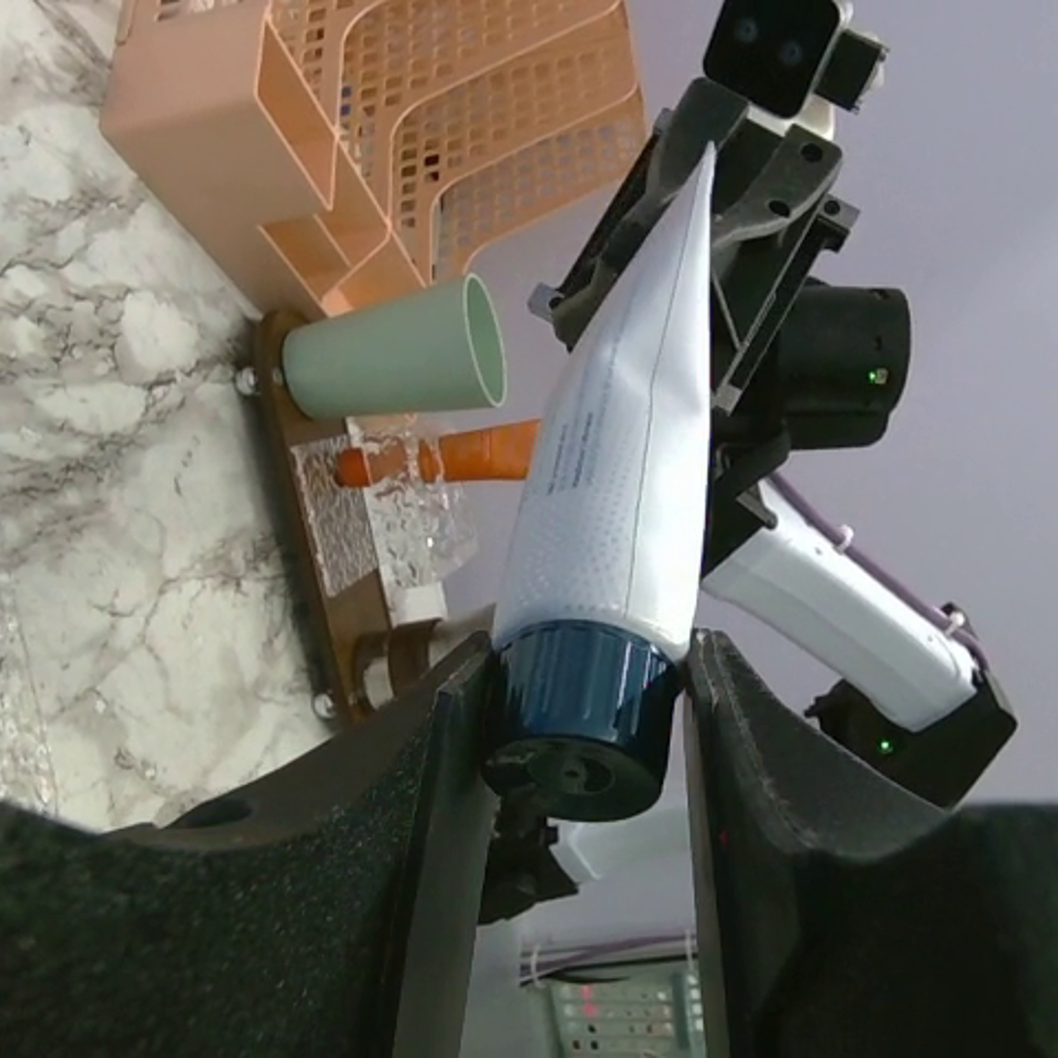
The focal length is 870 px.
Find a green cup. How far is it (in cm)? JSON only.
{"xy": [422, 351], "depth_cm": 53.0}
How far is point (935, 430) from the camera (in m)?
0.806
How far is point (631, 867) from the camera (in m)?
0.580
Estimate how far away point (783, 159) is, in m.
0.279
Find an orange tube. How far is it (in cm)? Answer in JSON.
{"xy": [497, 452], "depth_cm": 59.4}
